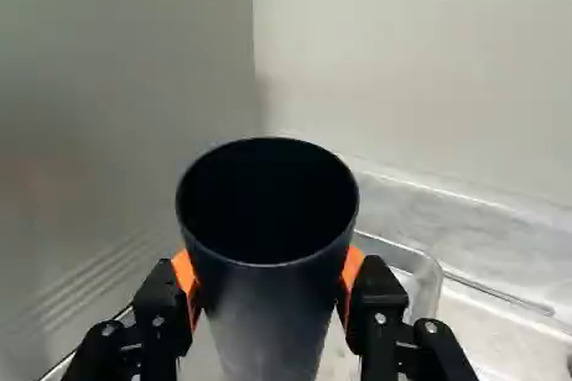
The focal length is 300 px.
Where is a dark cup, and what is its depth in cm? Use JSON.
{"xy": [268, 204], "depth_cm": 17.9}
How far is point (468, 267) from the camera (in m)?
0.332
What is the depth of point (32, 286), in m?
0.193
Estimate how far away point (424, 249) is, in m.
0.352
